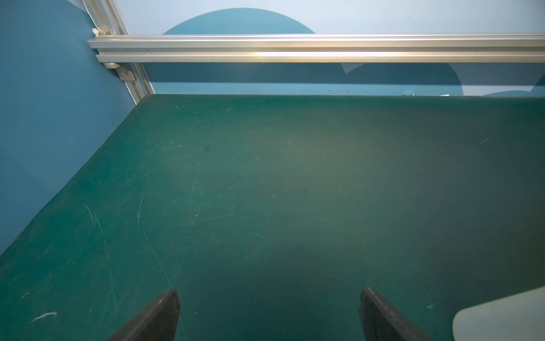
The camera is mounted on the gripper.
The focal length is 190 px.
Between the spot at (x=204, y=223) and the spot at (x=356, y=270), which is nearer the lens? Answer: The spot at (x=356, y=270) sits closer.
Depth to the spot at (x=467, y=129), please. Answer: I'd estimate 28.8cm.
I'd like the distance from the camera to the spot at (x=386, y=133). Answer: 28.9cm or so.
